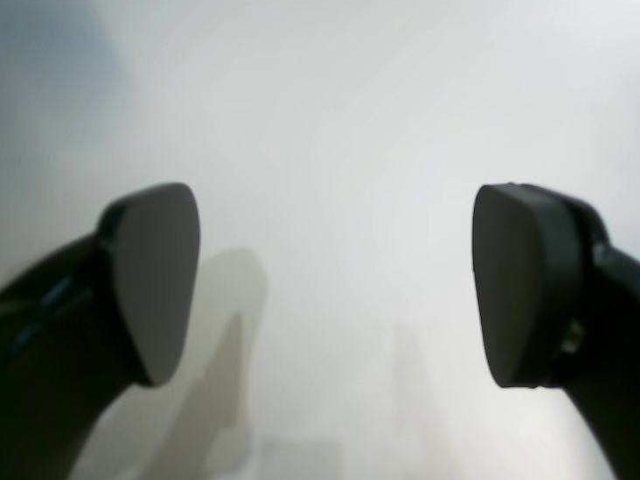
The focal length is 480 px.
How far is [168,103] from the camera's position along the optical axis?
0.23 meters

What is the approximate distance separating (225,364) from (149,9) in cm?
17.4

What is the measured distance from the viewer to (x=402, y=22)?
0.24 metres

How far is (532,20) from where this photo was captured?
0.25 metres

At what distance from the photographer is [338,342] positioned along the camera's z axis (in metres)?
0.23

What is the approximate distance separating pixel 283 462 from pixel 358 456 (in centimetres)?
3.6

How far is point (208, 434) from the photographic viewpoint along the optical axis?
8.76 inches

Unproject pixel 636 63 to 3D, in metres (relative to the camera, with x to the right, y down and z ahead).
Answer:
(0.176, -0.098, 0.253)

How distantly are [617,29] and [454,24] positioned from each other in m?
0.10

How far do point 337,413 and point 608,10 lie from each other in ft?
0.85

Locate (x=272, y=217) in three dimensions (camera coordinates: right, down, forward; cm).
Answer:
(-2.3, -1.1, 23.2)

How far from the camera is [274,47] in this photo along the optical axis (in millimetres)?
238

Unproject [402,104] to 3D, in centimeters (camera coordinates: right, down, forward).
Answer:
(4.2, -6.9, 24.1)

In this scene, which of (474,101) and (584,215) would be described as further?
(474,101)

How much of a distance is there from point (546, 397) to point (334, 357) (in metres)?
0.11

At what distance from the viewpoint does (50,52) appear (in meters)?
0.23

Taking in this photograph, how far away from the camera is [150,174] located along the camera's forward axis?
0.23 metres

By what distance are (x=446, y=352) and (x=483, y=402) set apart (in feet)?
0.10

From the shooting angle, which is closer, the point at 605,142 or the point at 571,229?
the point at 571,229

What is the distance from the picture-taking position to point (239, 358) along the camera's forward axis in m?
0.23

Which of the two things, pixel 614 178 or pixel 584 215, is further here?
pixel 614 178
